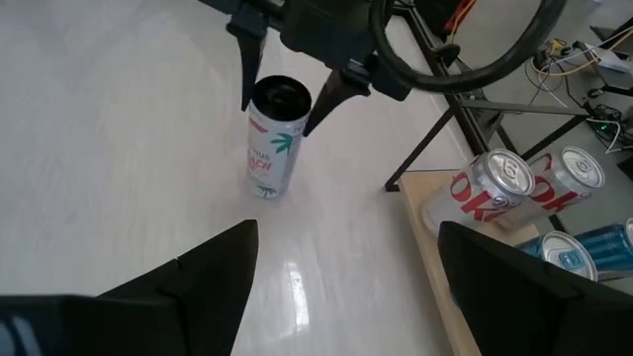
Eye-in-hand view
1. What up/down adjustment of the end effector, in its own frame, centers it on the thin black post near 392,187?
12.5 centimetres down.
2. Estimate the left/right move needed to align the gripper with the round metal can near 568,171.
26.3 centimetres to the right.
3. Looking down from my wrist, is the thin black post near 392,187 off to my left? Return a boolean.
False
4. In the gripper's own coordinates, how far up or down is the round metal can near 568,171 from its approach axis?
5.9 centimetres down.
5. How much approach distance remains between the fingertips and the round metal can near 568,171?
23.6 centimetres.
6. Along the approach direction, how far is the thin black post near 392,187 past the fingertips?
35.3 centimetres.
